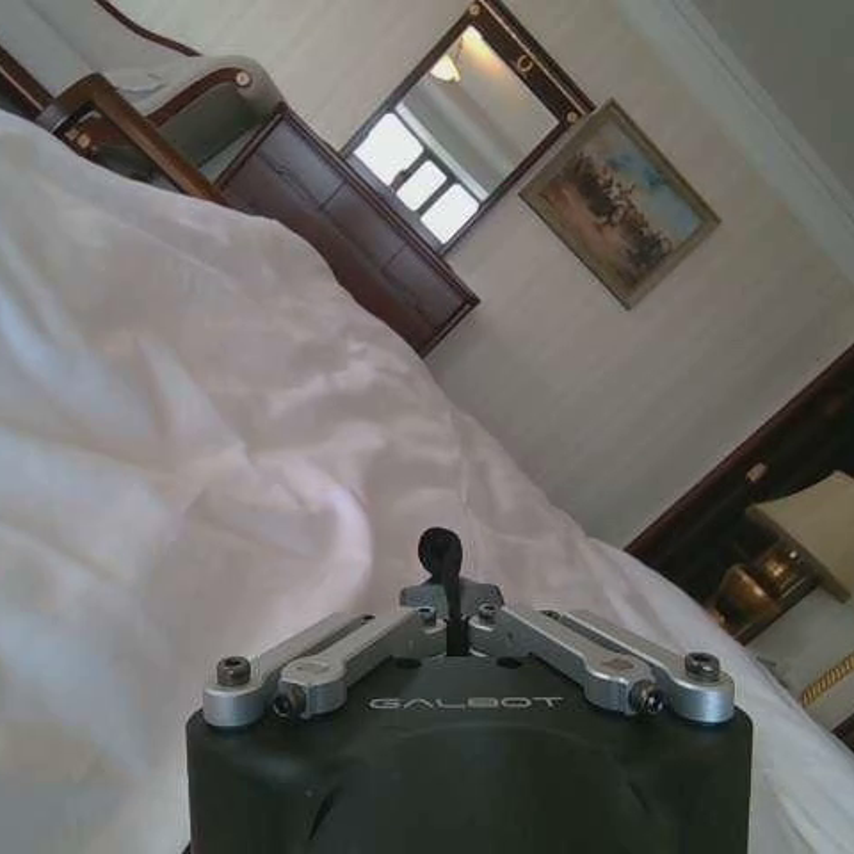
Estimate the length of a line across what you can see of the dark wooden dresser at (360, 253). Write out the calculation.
True size ≈ 111.7 cm
Endpoints: (249, 146), (444, 335)
Size in the image = √((444 - 249)² + (335 - 146)²) = 272 px
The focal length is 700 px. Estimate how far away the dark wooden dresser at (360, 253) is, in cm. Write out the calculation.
Distance from the camera = focal length × true size / size in the image = 700 × 111.7 / 272 = 287.5 cm
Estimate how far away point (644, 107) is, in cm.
327.5
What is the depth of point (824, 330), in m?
3.53
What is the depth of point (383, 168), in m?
3.32
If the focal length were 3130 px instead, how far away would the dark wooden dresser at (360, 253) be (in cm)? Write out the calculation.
Distance from the camera = focal length × true size / size in the image = 3130 × 111.7 / 272 = 1285.4 cm
